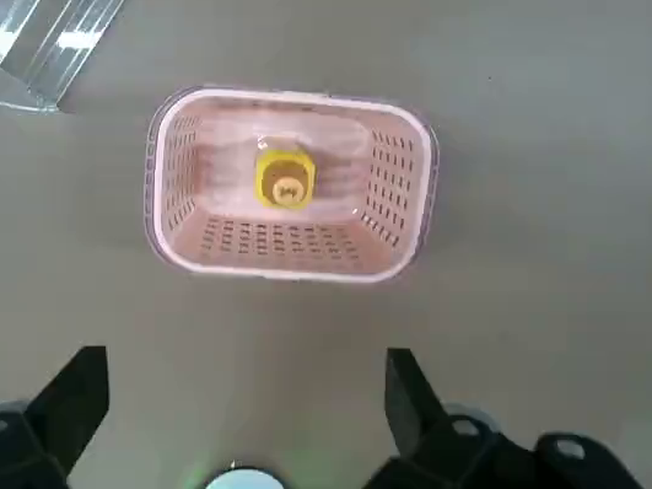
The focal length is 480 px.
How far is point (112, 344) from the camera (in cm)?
70.9
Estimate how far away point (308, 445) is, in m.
0.764
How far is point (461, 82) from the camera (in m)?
0.652
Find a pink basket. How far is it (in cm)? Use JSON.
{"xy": [361, 230], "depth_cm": 63.4}
